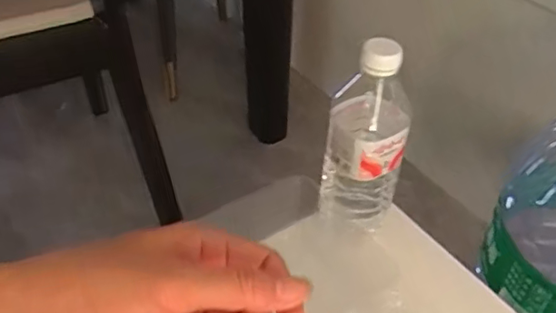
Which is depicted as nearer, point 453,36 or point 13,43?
point 13,43

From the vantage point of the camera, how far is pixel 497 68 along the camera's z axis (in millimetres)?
902

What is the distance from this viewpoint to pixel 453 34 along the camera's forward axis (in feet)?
3.082

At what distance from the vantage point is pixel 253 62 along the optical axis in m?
1.155

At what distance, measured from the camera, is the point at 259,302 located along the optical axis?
0.824ft

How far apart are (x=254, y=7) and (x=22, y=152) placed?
2.115ft

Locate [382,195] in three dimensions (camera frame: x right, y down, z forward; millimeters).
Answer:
(100, 37, 543)

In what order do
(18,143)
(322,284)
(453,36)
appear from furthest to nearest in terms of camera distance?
(18,143), (453,36), (322,284)

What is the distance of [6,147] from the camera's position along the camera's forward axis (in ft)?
4.243

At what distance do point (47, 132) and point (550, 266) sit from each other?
1030mm

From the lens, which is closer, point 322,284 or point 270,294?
point 270,294

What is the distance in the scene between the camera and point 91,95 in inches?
44.78

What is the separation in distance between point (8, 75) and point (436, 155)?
70.7 centimetres

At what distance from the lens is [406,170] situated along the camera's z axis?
1.016 m

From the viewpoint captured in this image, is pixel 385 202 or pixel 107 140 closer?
pixel 385 202

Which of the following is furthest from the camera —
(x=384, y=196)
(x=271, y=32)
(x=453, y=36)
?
(x=271, y=32)

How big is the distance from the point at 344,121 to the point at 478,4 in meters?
0.476

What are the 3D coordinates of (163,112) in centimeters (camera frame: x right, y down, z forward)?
(-26.3, -10.1, 129.3)

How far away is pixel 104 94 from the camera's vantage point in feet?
3.738

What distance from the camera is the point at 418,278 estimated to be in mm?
610

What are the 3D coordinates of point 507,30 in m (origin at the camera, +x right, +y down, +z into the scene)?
(0.352, -0.193, 0.868)

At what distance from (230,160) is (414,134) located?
14.95 inches

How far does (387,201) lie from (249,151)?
645 millimetres
